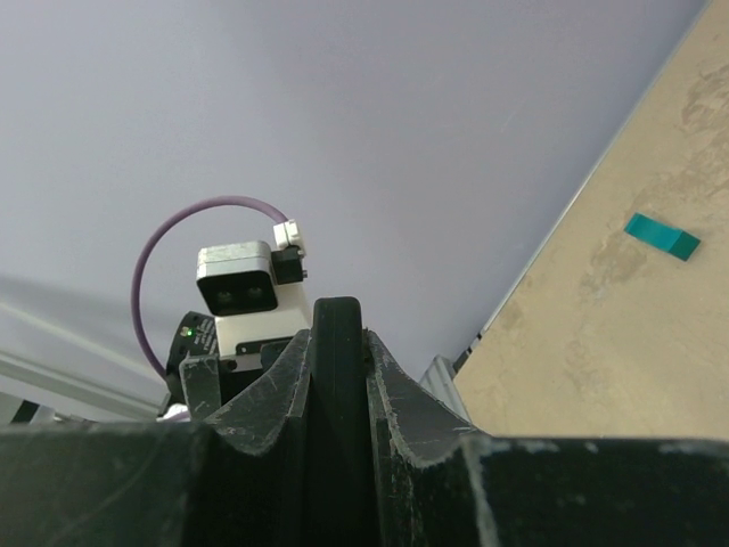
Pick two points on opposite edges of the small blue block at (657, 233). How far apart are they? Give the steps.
True size ~ 7.4 cm
Opposite edges: (629, 220), (693, 250)
Size in pixels = sqrt((693 - 629)**2 + (250 - 220)**2) = 71 px
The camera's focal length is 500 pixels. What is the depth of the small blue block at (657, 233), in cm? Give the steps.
Distance from the camera = focal length * true size / size in pixels = 500 * 7.4 / 71 = 52.1 cm
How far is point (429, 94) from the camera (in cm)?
69.0
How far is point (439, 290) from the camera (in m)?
0.826
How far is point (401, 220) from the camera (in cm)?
77.3
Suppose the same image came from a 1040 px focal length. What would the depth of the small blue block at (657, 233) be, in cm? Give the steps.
Distance from the camera = focal length * true size / size in pixels = 1040 * 7.4 / 71 = 108.4 cm
